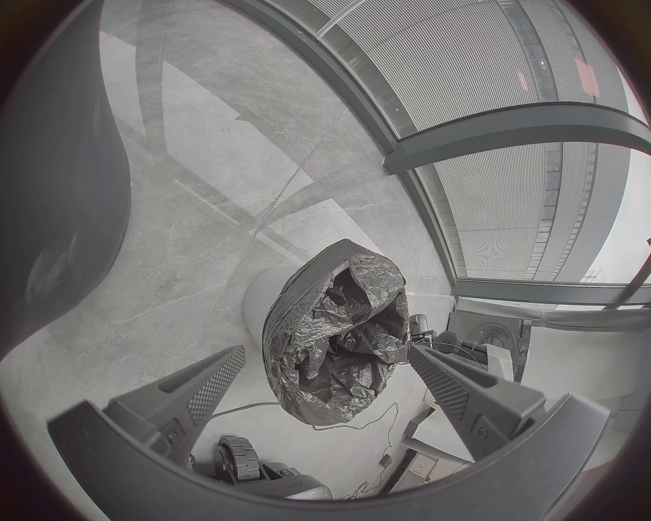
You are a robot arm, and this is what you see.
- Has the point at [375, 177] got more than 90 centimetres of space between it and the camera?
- no
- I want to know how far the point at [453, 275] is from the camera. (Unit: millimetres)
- I'd say 1351 millimetres.
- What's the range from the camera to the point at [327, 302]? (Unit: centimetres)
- I'd estimate 15.6 centimetres.
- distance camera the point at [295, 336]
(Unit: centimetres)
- Close to 13.6 centimetres.
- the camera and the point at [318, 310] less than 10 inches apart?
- yes
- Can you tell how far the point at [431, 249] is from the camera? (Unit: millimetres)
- Approximately 1054 millimetres.
